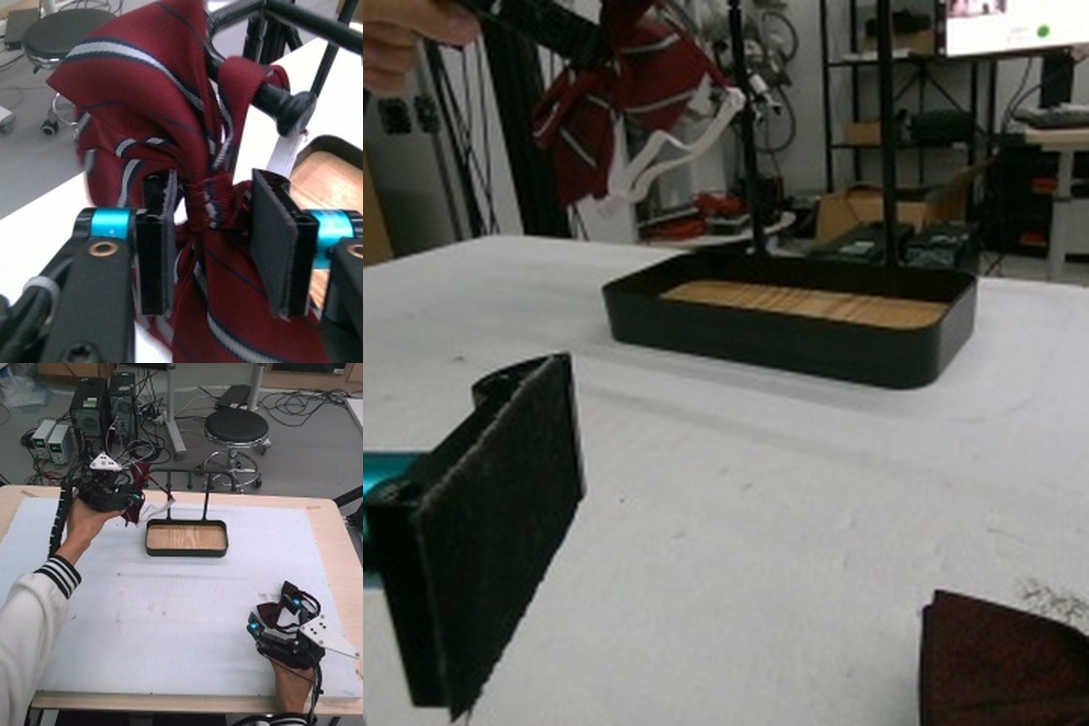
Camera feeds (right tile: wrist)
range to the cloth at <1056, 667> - 133 mm
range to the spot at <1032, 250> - 2651 mm
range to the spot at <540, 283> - 527 mm
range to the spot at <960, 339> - 319 mm
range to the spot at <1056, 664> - 133 mm
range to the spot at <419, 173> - 2167 mm
